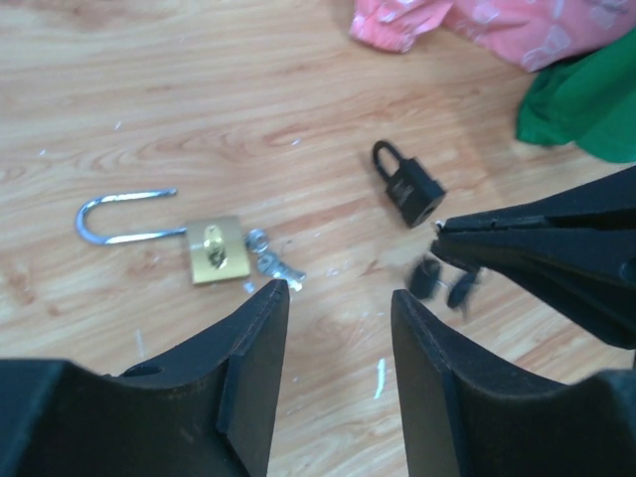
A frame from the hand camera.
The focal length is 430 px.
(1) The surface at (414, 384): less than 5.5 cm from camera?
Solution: no
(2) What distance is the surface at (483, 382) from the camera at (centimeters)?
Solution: 7 cm
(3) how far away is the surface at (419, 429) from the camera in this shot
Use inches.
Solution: 4 in
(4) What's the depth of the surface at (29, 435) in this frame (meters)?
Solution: 0.03 m
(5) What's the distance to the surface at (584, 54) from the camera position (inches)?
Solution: 22 in
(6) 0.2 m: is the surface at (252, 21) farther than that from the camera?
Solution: yes
